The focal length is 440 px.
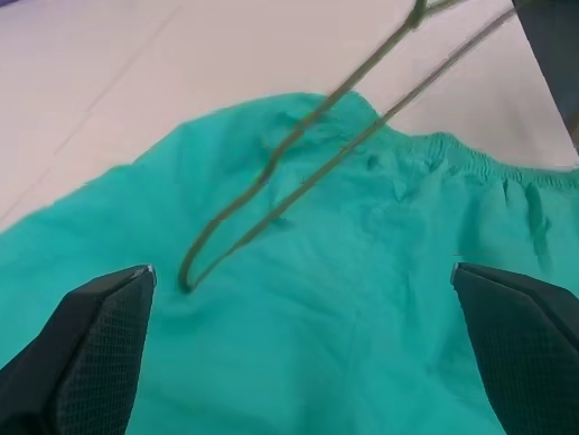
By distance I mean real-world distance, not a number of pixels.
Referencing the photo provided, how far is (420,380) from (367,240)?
0.284 feet

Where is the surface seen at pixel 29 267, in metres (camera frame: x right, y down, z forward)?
(-0.126, 0.024, 0.206)

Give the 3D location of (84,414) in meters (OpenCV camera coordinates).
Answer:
(-0.031, 0.029, 0.063)

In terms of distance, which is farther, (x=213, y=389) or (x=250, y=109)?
(x=250, y=109)

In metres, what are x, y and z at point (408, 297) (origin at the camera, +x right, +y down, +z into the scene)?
(0.062, 0.042, 0.231)

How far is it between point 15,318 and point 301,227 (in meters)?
0.148

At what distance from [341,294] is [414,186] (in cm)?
10.5

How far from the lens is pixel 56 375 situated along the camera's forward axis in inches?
2.29

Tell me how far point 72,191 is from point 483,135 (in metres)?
0.306

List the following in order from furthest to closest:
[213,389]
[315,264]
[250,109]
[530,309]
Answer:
[250,109] → [315,264] → [213,389] → [530,309]

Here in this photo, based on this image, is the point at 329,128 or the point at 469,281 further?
the point at 329,128

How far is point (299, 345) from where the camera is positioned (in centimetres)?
19.5

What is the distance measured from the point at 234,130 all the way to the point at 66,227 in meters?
0.123

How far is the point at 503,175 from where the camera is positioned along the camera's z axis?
30.9cm

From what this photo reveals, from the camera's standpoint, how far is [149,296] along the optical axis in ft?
0.332

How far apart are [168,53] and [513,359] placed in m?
0.386

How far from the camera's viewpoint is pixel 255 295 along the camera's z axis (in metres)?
0.212

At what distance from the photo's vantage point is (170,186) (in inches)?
10.07

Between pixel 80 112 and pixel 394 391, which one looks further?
pixel 80 112

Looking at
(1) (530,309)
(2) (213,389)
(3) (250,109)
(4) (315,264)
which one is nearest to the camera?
(1) (530,309)

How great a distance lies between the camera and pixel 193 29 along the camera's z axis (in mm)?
433

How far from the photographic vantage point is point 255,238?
0.238 metres

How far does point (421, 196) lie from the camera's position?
0.279 m
